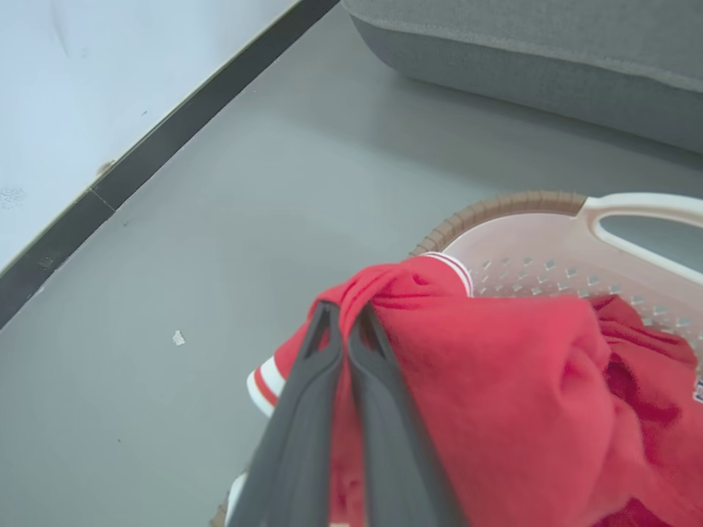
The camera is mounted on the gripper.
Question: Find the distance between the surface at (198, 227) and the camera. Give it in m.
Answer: approximately 0.447 m

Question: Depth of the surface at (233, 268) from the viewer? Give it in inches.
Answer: approximately 16.0 in

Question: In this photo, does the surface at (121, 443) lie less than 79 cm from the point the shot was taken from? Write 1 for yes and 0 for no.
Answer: 1

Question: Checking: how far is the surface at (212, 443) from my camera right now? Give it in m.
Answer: approximately 0.318 m

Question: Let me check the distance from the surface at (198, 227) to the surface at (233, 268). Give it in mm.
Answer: approximately 88 mm

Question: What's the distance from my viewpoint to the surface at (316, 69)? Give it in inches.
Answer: approximately 22.4 in

